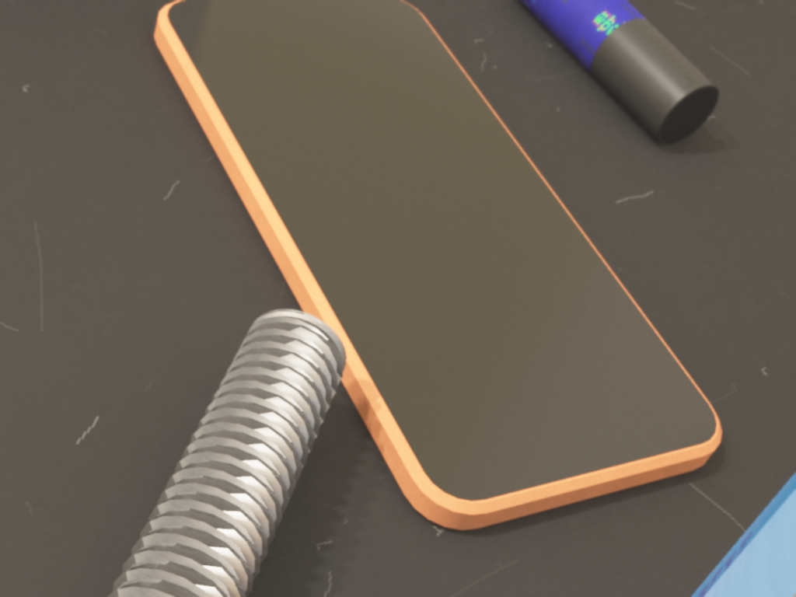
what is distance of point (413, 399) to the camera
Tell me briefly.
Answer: Point (413, 399) has a depth from the camera of 10.3 inches.
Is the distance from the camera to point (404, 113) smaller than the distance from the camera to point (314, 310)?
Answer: no
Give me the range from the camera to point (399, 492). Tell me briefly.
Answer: The estimated depth of point (399, 492) from the camera is 10.0 inches.
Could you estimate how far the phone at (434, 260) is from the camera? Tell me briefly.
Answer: The camera is separated from the phone at (434, 260) by 11.5 inches.
